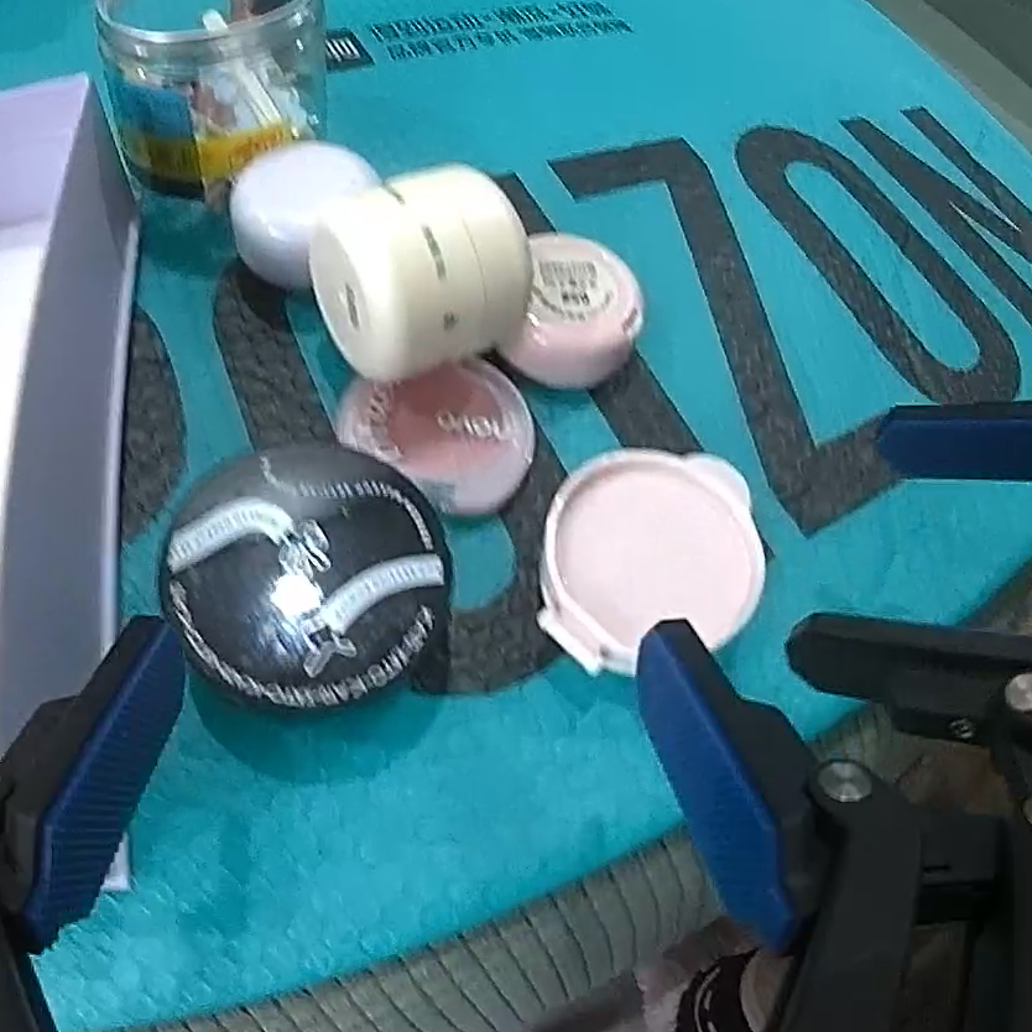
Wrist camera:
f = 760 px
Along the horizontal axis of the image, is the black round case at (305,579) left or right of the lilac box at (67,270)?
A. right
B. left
A.
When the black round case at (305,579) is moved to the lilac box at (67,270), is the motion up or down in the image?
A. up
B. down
A.
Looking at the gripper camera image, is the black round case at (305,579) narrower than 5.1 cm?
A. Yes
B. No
B.
